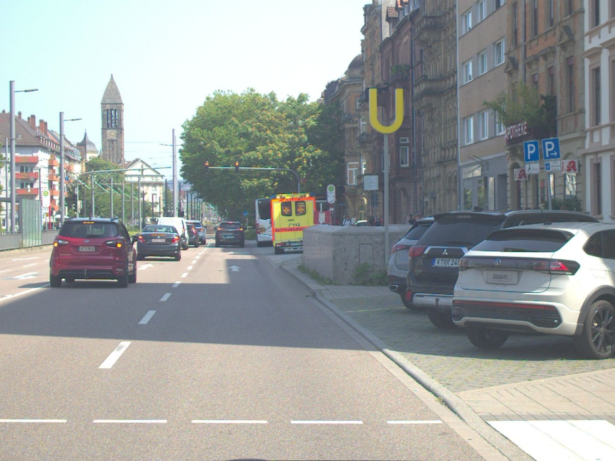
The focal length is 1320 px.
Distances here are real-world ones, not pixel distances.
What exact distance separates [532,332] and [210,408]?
16.4 feet

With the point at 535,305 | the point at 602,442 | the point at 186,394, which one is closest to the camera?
the point at 602,442

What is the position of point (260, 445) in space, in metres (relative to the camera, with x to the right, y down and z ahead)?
(-0.32, 1.42, 8.76)

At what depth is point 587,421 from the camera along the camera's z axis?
9908 millimetres

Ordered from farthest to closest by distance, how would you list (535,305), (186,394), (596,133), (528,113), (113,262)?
1. (528,113)
2. (596,133)
3. (113,262)
4. (535,305)
5. (186,394)

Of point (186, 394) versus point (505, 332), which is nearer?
point (186, 394)

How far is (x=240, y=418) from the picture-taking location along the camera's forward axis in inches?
385

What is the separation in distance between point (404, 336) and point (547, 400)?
6.12m

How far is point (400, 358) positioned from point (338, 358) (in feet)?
2.31

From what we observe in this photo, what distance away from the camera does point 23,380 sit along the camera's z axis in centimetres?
1201

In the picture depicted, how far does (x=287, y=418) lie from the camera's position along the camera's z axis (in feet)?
32.4

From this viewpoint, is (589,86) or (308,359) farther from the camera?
(589,86)

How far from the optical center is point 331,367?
44.4 feet

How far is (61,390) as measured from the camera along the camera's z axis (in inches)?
449

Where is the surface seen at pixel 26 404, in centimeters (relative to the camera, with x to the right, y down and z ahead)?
(-226, 139, 1062)

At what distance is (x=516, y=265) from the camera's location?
14.3 metres

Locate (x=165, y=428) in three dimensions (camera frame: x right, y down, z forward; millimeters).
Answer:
(-1016, 1400, 9392)

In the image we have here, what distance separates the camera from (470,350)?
15.3 meters

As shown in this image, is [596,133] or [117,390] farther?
[596,133]

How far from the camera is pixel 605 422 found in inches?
384

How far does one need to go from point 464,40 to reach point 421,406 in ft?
227

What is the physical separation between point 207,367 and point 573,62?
41667 mm

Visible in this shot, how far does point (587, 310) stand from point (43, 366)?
5668mm
